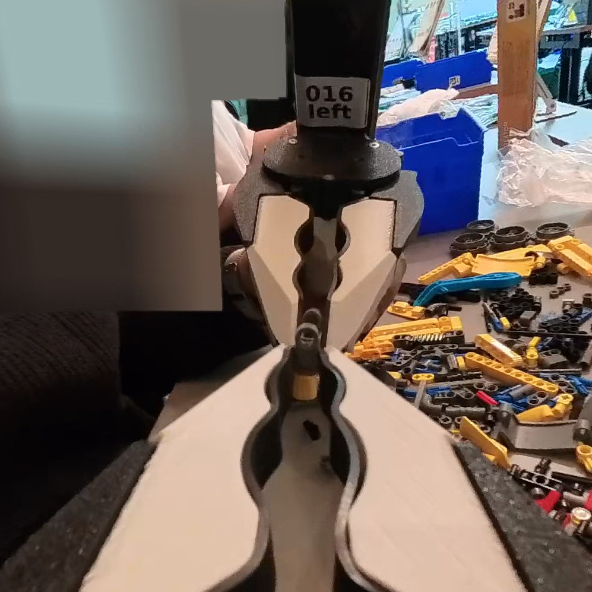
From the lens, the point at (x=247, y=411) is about 10 cm away.
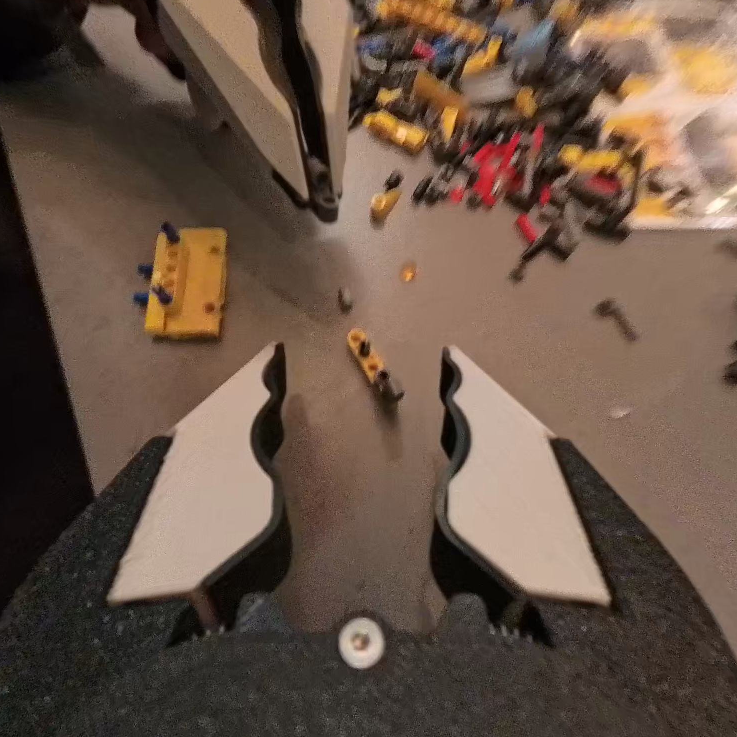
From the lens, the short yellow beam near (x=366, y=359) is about 18 cm away.
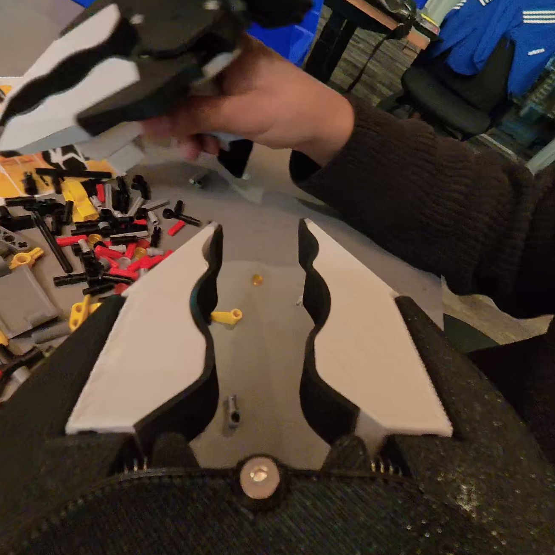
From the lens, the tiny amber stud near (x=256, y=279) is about 25 cm away.
